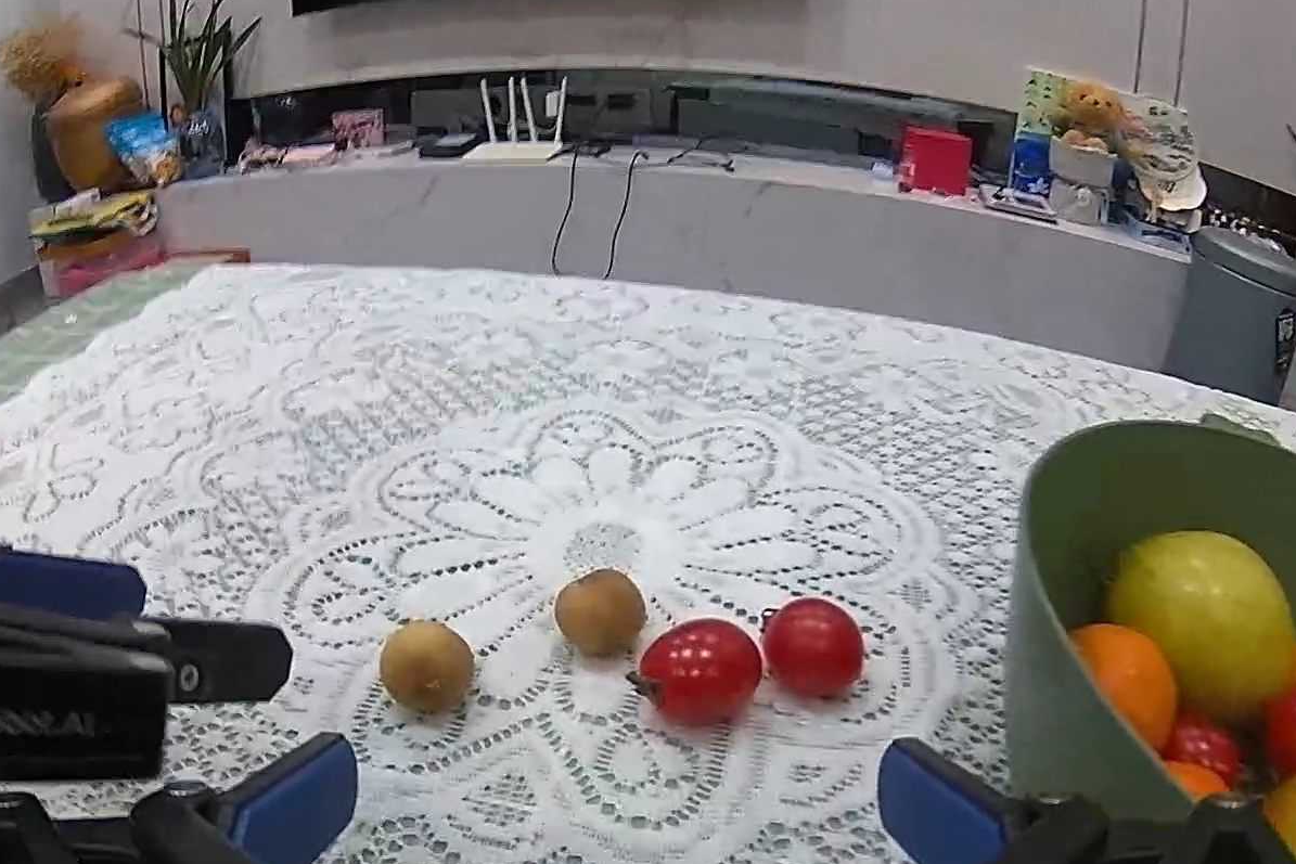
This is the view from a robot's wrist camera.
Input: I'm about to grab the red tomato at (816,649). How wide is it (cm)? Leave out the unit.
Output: 3.0
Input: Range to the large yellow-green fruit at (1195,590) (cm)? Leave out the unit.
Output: 19.1
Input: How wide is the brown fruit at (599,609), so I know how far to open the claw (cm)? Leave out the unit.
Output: 2.6
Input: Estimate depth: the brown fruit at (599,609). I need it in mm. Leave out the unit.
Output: 245
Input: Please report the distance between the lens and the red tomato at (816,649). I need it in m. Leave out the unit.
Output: 0.230
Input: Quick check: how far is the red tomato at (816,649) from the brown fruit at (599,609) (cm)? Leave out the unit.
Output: 6.6
